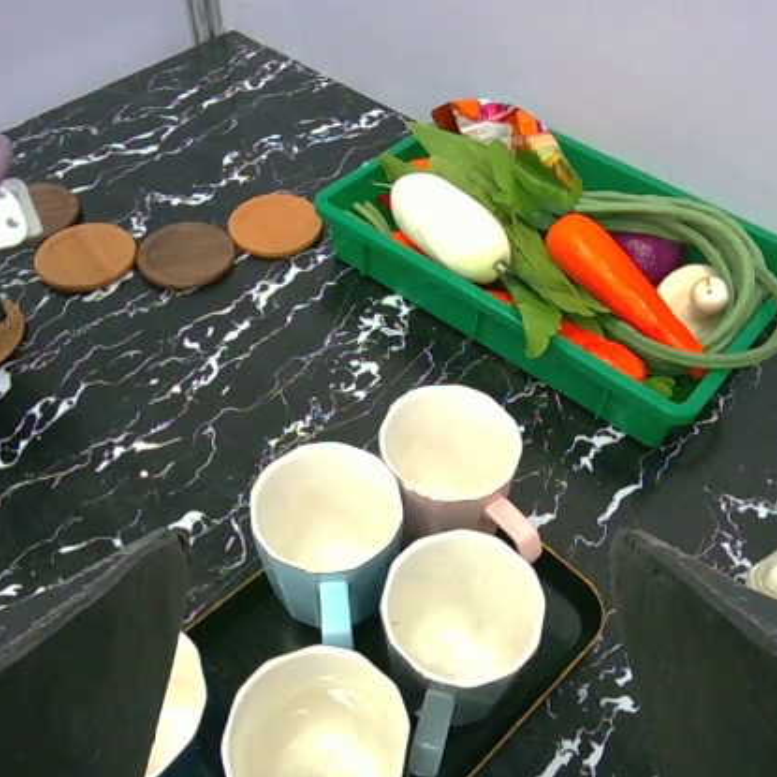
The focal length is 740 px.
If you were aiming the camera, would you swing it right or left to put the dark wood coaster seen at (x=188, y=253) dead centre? left
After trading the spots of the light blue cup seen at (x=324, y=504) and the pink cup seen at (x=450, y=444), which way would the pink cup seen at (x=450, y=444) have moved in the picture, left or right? left
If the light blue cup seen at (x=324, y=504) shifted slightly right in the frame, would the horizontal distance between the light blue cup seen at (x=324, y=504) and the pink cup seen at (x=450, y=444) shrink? yes
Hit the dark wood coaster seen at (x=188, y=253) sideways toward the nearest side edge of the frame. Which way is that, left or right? left
